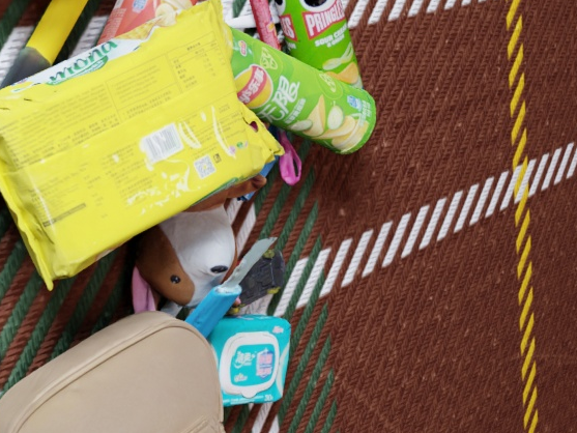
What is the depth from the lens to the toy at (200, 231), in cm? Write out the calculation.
Opposite edges: (268, 167), (135, 312)
Physical size parallel to the image plane ≈ 18.3 cm
Apparent size = √((268 - 135)² + (312 - 167)²) = 197 px
Focal length ≈ 950 px
Distance = focal length × physical size / apparent size = 950 × 18.3 / 197 = 88.2 cm
